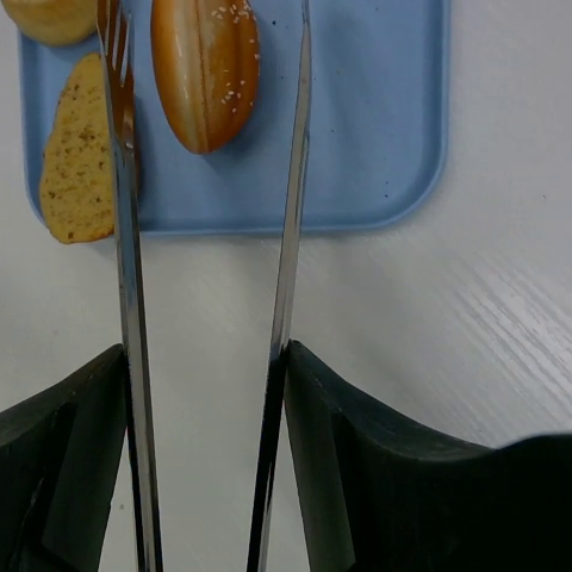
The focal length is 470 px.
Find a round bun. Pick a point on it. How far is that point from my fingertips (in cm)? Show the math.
Where the fingertips would meet: at (207, 350), depth ≈ 14.9 cm
Round bun: at (204, 41), depth ≈ 18.6 cm
Ahead = object depth - fingertip depth = 18.6 - 14.9 = 3.7 cm
Right of the fingertips ≈ -0.3 cm
Down from the fingertips ≈ -11.8 cm
Distance = √(ahead² + right² + down²) = √(3.7² + (-0.3)² + (-11.8)²) = 12.4 cm
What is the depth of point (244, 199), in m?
0.23
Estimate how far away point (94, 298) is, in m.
0.27
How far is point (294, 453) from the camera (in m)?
0.12
